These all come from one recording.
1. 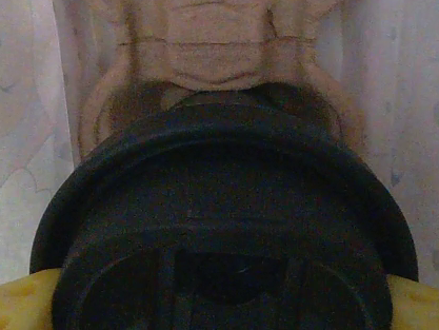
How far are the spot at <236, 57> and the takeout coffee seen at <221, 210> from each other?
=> 8.8 cm
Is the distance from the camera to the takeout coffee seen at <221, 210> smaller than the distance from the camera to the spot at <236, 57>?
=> yes
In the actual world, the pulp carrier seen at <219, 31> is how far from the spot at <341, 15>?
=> 5.4 cm
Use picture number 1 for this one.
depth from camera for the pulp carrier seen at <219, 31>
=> 14.0 cm
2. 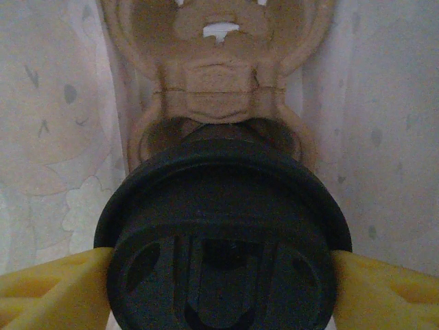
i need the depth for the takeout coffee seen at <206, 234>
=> 6.9 cm
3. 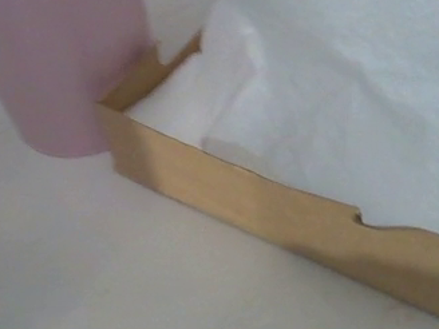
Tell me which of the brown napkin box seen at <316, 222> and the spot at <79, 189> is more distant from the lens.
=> the spot at <79, 189>
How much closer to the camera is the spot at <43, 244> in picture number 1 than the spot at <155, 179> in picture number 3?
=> 18.7 cm
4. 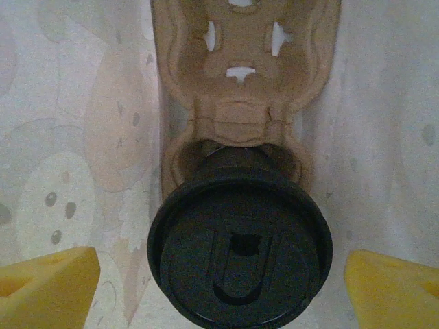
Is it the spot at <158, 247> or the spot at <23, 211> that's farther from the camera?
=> the spot at <158, 247>
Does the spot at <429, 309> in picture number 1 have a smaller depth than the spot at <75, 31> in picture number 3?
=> yes
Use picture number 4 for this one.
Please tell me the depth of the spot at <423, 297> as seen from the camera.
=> 6.2 cm
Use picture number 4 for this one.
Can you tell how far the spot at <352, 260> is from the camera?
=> 9.0 cm
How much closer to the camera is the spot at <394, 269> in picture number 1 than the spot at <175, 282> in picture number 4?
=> 3.0 cm
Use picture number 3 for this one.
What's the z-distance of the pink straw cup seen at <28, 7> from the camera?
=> 24.1 cm
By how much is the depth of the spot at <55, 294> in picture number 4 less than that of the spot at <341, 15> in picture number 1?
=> 8.8 cm
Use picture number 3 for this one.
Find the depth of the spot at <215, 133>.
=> 24.8 cm
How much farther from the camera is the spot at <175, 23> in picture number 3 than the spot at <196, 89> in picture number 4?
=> 21.6 cm
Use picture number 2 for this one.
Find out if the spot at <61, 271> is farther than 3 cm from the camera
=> yes
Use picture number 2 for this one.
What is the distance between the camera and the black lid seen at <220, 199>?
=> 7.4 cm
